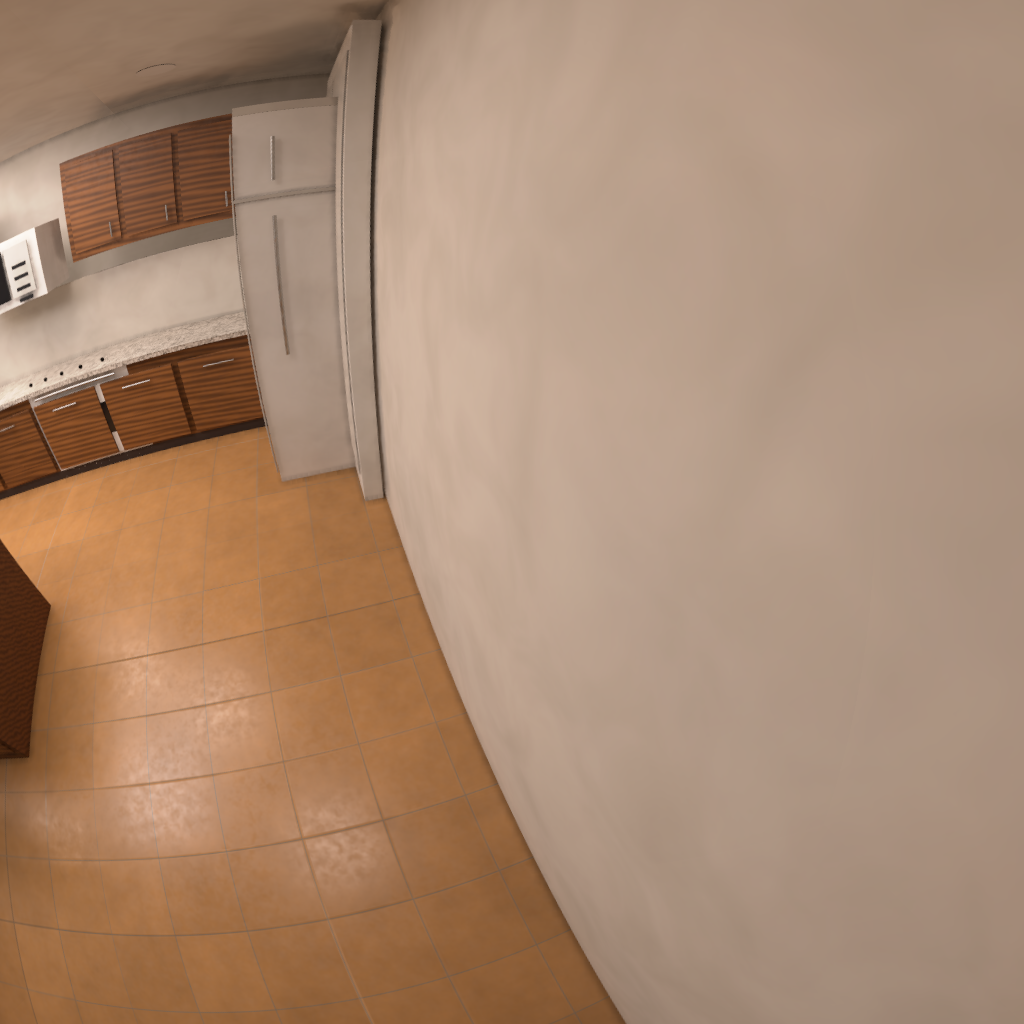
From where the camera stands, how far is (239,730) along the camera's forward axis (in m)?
1.786

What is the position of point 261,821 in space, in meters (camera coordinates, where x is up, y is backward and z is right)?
(-1.360, -1.498, -1.100)

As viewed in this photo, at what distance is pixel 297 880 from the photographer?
134.4cm

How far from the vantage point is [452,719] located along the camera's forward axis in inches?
79.76

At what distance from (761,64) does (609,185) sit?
0.836ft

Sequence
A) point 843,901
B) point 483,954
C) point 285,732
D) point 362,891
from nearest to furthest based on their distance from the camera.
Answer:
point 843,901
point 483,954
point 362,891
point 285,732

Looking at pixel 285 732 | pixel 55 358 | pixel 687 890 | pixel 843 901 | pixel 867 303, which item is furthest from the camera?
pixel 55 358

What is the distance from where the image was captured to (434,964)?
1.176 m

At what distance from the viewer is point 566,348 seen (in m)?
0.641

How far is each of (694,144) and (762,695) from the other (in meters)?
0.568

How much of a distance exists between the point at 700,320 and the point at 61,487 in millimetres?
4782

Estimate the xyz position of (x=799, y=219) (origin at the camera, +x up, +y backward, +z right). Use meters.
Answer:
(0.234, -0.266, 0.230)

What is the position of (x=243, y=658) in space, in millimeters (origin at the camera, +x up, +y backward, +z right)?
(-773, -2069, -1417)

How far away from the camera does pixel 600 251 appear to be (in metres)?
0.510

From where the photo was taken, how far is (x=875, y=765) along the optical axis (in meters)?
0.280

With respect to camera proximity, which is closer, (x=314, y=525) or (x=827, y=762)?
(x=827, y=762)

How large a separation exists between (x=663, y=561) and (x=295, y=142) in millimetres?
2620

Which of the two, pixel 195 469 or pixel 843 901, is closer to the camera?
pixel 843 901

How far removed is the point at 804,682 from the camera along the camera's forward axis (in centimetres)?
36.2

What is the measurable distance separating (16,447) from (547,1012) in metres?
5.275

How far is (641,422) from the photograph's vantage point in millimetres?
528

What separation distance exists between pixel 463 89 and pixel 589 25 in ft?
1.674

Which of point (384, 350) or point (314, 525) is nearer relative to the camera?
point (384, 350)
